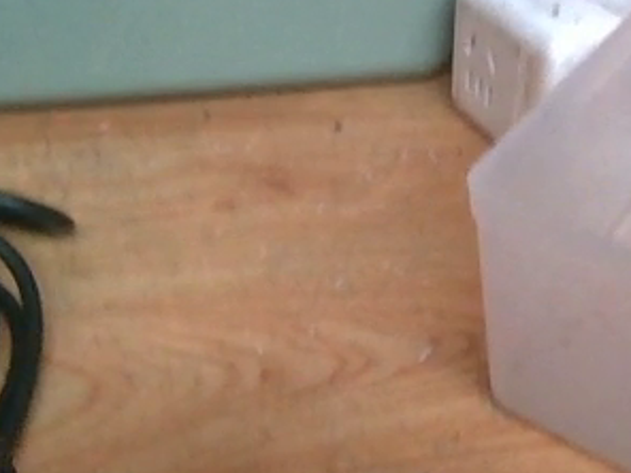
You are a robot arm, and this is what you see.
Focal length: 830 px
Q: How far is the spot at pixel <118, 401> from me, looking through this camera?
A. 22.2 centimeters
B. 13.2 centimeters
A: A
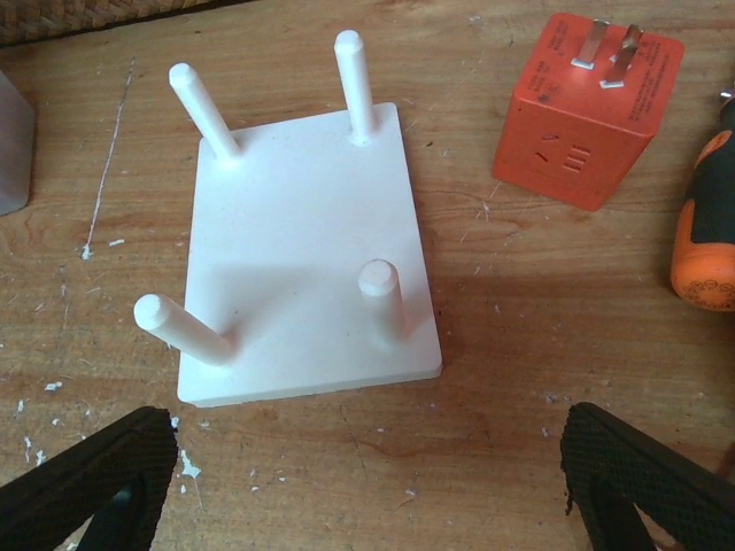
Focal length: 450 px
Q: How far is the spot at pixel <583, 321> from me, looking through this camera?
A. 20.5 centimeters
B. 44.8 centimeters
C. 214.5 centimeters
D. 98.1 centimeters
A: A
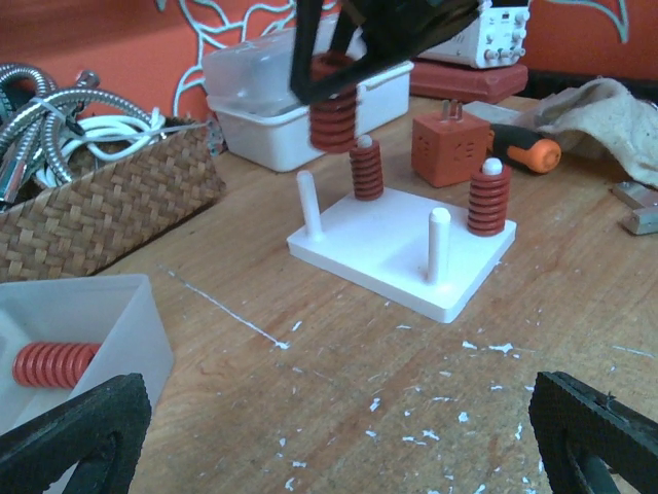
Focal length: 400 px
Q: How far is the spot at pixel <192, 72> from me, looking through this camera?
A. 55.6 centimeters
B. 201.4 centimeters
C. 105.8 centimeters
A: A
